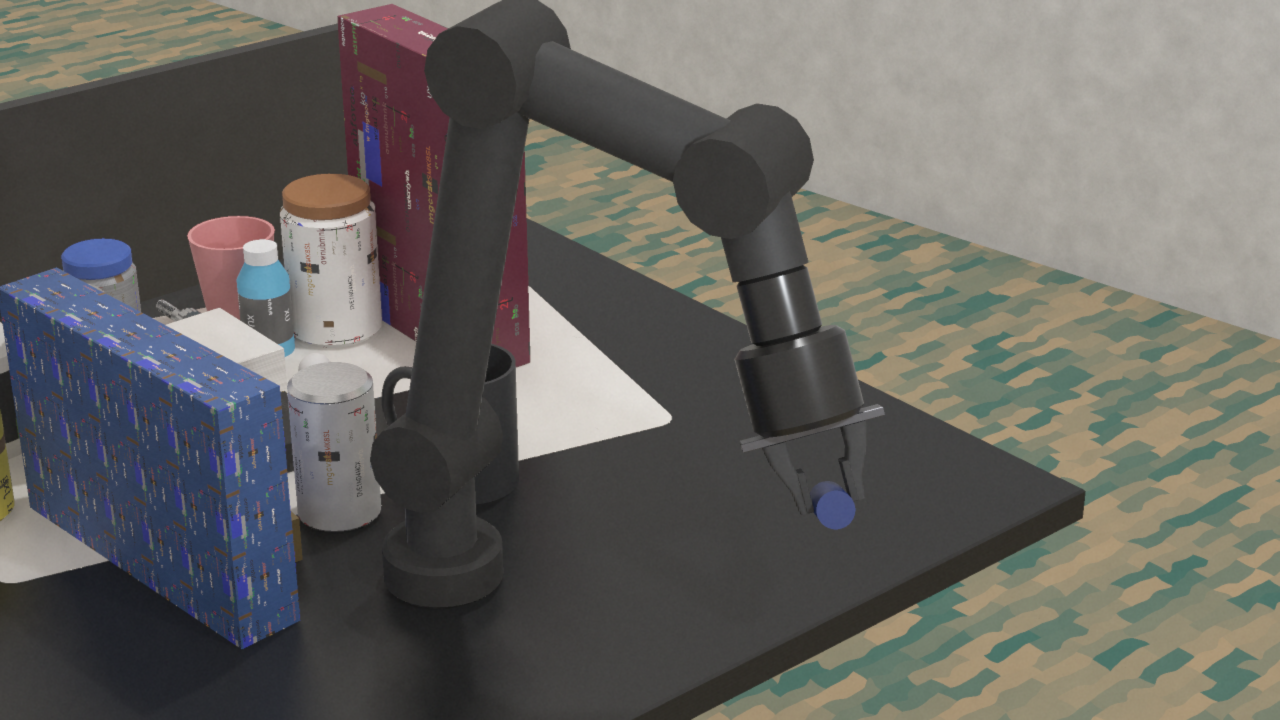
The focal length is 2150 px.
Q1. How far back from the lens is the can at [333, 446]? [m] A rough figure will do. Answer in JSON.
A1. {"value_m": 1.7}

Q2. Need to know the nearer one: the cylinder at [832, 505] or the jar at [331, 259]. Answer in JSON.
A2. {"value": "cylinder"}

Q3. distance camera the point at [1097, 299]
[m] A rough figure will do. Answer in JSON.
A3. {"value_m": 4.0}

Q4. From the camera's point of view, which is nearer: the point at [333, 135] or the box at [154, 453]? Answer in JSON.
A4. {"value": "box at [154, 453]"}

Q5. If you measured straight from the jar at [331, 259] to the can at [333, 446] with a ruler, what would you get? [m] A rough figure will do. Answer in JSON.
A5. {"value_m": 0.3}

Q6. Tell me the distance between the camera and the point at [311, 387]. [m] A rough figure will do. Answer in JSON.
A6. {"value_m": 1.7}

